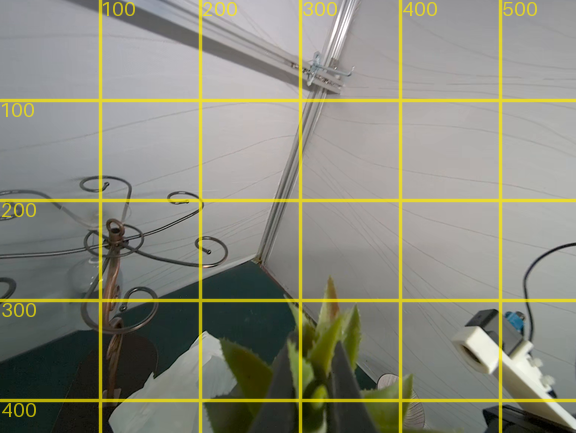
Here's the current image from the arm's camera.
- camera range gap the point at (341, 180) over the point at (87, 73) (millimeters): 328
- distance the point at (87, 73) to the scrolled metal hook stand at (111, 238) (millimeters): 205
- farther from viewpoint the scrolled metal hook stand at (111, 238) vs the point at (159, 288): point at (159, 288)
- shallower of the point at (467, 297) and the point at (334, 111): point at (467, 297)
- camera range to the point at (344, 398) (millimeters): 65
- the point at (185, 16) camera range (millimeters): 324
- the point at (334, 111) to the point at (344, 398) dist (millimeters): 671
